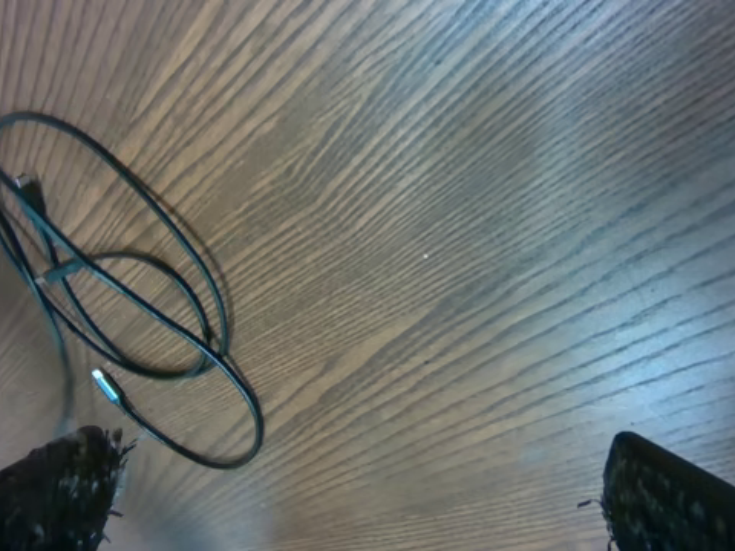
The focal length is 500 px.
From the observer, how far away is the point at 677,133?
16.1 centimetres

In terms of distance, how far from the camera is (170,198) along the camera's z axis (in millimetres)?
270

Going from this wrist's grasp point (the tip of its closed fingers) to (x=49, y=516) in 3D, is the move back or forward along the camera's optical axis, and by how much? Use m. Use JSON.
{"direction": "back", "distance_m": 0.021}

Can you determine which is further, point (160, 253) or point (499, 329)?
point (160, 253)

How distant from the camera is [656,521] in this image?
0.268 feet

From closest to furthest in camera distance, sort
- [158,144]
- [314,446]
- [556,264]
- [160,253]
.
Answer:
[556,264] → [158,144] → [160,253] → [314,446]

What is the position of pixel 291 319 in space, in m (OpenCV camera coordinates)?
(-0.042, 0.024, 0.276)

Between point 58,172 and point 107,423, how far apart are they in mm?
238

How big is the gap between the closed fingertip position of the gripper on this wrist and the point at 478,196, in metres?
0.131

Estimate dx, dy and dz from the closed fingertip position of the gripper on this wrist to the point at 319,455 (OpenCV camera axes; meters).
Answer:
(-0.031, 0.084, 0.232)

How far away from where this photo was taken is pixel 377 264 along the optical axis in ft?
0.770

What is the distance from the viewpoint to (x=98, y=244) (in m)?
0.316

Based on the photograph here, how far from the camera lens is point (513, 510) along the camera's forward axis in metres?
0.277

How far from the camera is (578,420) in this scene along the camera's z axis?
231 mm

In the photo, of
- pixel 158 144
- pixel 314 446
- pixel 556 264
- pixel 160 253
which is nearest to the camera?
pixel 556 264

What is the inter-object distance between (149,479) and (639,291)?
440 mm

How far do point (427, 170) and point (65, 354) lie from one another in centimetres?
35.5

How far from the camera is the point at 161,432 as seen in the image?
400 mm

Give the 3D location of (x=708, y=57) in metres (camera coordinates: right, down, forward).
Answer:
(0.103, -0.066, 0.149)

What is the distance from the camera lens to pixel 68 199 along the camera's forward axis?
0.307 metres

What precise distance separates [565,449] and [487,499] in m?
0.065

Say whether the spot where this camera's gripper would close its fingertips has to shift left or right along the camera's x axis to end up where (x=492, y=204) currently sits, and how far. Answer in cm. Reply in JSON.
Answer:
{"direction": "right", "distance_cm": 5.0}

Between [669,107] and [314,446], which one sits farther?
[314,446]

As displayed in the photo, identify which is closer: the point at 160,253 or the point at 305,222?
the point at 305,222

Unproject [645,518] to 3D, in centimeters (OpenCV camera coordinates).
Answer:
(4.7, 4.1, 8.4)

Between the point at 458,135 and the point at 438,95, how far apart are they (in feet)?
0.055

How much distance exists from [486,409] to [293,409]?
12.6cm
